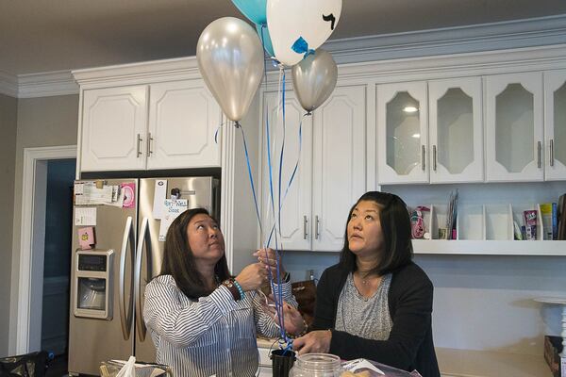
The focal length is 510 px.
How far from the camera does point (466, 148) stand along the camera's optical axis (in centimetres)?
272

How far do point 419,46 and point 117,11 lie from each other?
1746mm

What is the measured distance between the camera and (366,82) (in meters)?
2.89

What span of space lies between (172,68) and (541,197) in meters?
2.17

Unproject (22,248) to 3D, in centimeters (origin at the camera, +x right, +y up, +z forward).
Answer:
(-204, -47, 401)

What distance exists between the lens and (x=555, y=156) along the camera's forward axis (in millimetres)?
2561

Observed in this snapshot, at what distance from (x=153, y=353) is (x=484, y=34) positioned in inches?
101

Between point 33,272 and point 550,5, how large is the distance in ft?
12.9

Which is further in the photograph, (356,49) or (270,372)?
(356,49)

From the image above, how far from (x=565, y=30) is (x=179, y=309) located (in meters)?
2.54

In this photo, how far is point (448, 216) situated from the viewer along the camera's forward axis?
2797 millimetres

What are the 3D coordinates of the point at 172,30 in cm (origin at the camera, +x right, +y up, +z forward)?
(-66, 95, 306)

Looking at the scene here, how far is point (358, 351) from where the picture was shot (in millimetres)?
1275

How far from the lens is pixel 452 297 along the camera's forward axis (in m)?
2.95

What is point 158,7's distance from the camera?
274cm

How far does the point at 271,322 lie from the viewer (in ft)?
5.94

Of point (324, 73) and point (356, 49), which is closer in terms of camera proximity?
point (324, 73)

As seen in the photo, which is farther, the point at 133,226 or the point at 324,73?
the point at 133,226

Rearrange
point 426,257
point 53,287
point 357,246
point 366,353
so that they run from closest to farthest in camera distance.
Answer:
point 366,353 < point 357,246 < point 426,257 < point 53,287

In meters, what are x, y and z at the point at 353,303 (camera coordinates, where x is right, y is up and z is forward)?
(0.21, -0.35, 1.55)

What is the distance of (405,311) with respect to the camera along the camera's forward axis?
1410 millimetres

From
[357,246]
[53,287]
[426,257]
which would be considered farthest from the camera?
[53,287]

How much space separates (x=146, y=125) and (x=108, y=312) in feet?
3.52
